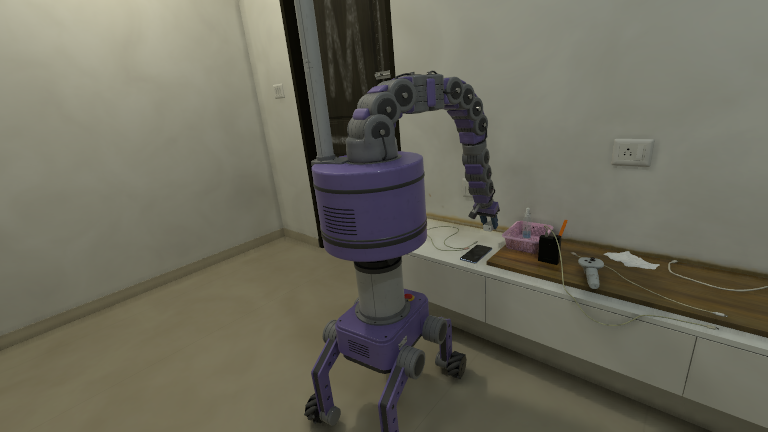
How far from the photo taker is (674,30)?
3.568ft

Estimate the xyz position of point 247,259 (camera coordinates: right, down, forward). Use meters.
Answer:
(-1.067, 0.340, 2.719)

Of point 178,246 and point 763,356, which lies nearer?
point 763,356

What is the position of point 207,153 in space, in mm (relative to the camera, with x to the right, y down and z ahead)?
(-1284, -455, 2529)

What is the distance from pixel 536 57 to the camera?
4.477 feet

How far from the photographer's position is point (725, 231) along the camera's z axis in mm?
1153

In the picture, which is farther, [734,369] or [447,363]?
[447,363]

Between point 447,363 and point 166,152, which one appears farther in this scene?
point 166,152

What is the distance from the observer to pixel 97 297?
2.17 m

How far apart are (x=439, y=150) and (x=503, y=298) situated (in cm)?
81.5

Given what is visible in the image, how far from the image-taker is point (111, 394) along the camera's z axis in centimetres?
150.6

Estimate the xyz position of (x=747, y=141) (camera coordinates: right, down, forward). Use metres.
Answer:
(1.104, -0.226, 1.057)

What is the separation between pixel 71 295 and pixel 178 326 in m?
0.74

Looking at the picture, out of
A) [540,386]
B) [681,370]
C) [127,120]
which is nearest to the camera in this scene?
[681,370]

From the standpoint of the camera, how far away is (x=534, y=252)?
1416mm

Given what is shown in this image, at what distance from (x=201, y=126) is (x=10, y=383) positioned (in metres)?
1.71

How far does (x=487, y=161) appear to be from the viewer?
133.0 centimetres

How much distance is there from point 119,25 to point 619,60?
258.8 centimetres

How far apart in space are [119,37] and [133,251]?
131.0cm

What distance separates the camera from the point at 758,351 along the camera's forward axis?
87.8 centimetres

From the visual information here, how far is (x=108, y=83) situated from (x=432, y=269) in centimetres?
216.7

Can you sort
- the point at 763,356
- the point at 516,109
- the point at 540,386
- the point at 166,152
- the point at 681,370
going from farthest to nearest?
the point at 166,152 → the point at 516,109 → the point at 540,386 → the point at 681,370 → the point at 763,356

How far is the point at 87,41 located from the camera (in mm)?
1958
